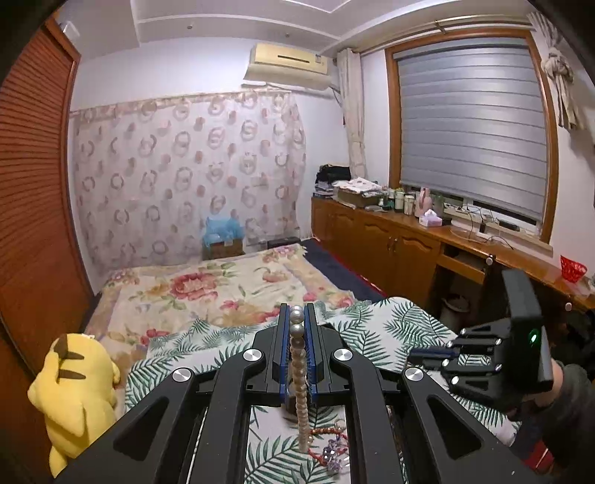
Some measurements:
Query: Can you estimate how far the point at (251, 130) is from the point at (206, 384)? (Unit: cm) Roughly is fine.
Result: The 3D distance between the point at (206, 384) and the point at (251, 130) comes to 223 centimetres.
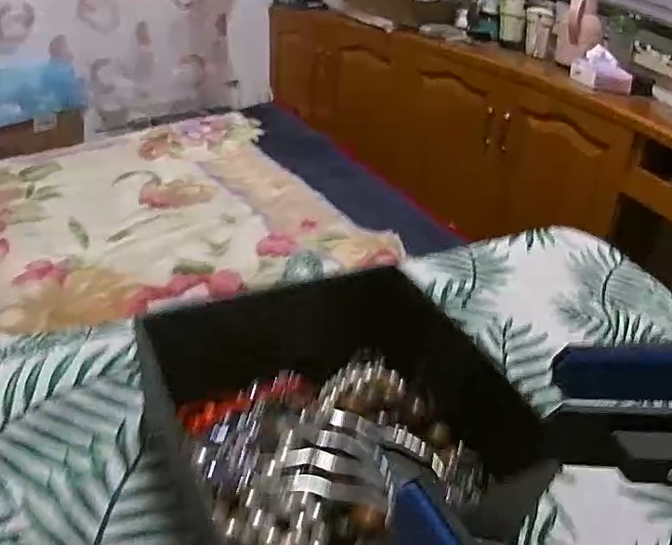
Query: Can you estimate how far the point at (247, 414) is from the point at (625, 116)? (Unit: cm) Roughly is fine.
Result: The 3D distance between the point at (625, 116) and the point at (247, 414) comes to 128 centimetres.
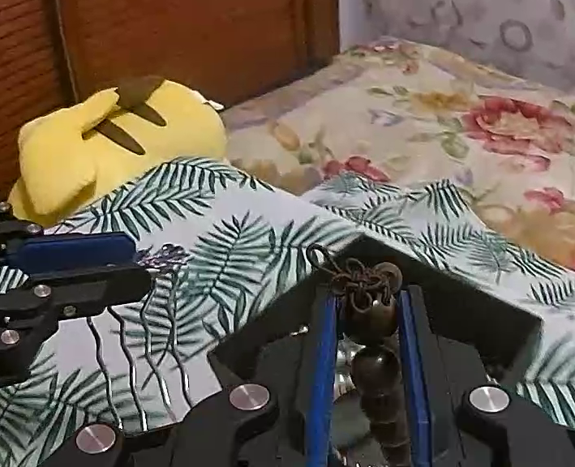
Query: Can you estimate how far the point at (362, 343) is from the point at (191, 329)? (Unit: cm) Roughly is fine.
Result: The 3D distance between the point at (191, 329) and the point at (362, 343) comes to 24 centimetres.
